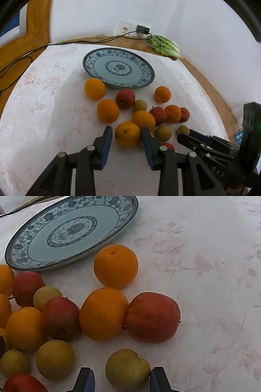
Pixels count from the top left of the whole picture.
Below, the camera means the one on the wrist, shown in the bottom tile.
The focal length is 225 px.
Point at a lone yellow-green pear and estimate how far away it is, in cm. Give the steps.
Location: (127, 369)
Endpoints: (108, 358), (144, 383)
Size in the image = √((144 - 108)² + (383 - 358)²) = 44 px
Physical size ≈ 2.4 cm
Distance from the camera = focal length × physical size / size in the image = 225 × 2.4 / 44 = 12.3 cm
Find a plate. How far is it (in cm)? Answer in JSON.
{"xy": [21, 243], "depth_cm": 26.6}
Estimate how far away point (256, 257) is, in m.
0.16
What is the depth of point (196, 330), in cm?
14.3
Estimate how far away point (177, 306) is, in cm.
13.3
